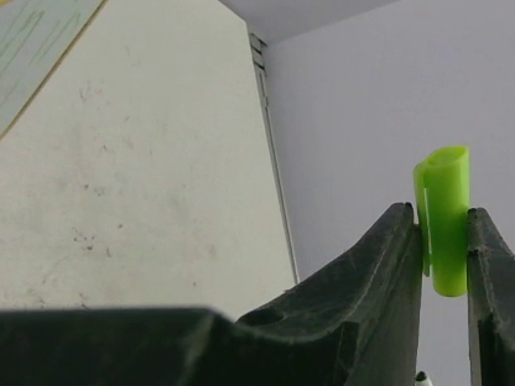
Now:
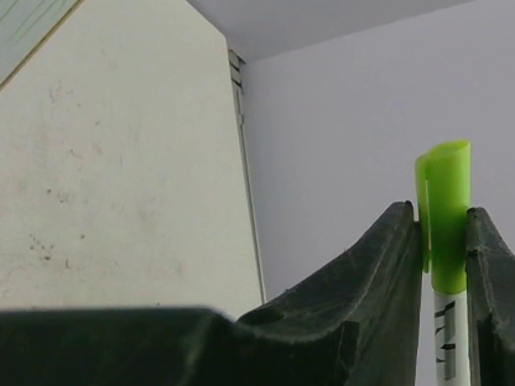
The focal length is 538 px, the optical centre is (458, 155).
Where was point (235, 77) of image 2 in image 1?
[258, 60]
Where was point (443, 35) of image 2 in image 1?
[459, 9]
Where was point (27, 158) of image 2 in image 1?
[64, 157]
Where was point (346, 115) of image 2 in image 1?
[366, 94]
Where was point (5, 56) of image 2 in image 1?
[30, 74]
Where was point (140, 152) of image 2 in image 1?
[169, 143]
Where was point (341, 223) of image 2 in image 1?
[365, 199]
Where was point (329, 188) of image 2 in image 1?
[353, 166]
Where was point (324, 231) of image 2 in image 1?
[350, 208]
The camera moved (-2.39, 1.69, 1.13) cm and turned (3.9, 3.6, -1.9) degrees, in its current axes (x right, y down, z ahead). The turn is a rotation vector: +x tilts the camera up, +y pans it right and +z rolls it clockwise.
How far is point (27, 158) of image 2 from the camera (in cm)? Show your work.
In image 1: (64, 157)
Lens distortion: too large to triangulate
Estimated depth ≈ 40.4 cm
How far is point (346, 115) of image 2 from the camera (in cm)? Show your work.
In image 1: (366, 94)
Lens distortion: small
Corrected for the turn = (366, 94) rotated by (-3.9, -3.6, 1.9) degrees = (333, 127)
Parallax in x = 333 − 346 = -13 px
Pixels from centre = 333 − 458 = -125 px
Depth = (focal length × move right − pixels from centre × move ahead) ÷ parallax = (538 × (-2.39) − (-125) × 1.13) ÷ (-13) = (-1285.82 − (-141.25)) ÷ (-13) = -1144.57 ÷ (-13) = 88.0 cm
